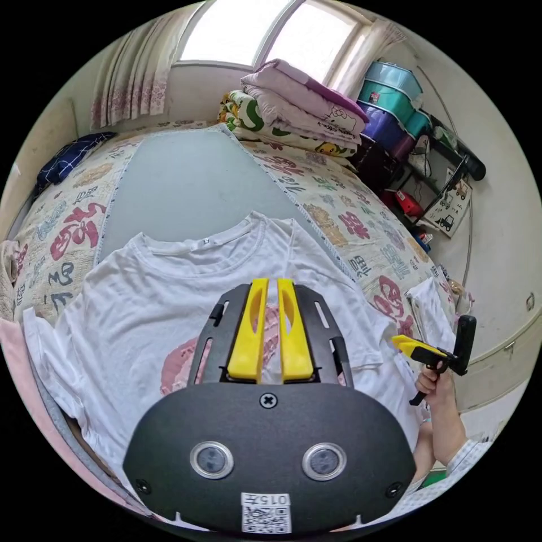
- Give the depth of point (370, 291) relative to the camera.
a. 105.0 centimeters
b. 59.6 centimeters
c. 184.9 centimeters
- b.
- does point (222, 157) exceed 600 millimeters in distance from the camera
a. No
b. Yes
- b.
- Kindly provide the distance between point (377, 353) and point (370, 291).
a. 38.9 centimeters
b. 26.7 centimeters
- b.
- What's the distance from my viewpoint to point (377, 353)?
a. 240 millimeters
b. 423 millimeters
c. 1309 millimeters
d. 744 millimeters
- b.
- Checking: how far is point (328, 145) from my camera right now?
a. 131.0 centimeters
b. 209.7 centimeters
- a.
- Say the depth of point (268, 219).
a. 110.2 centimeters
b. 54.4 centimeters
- b.
